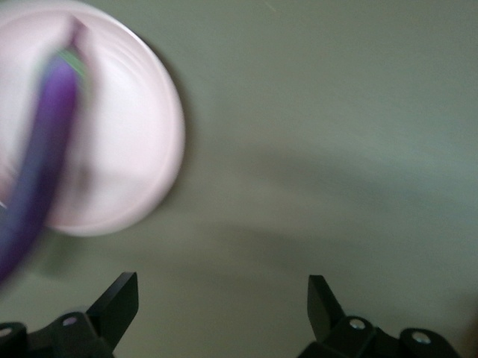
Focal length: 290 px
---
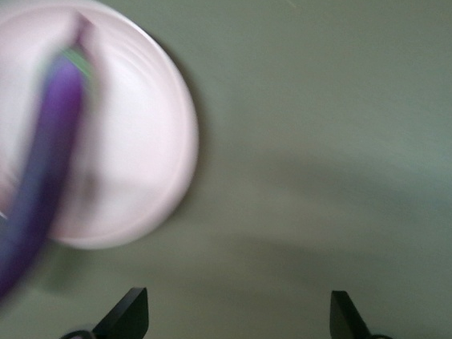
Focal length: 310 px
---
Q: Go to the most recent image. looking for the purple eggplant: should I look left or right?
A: Left
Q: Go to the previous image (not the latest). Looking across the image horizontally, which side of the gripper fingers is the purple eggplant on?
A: Left
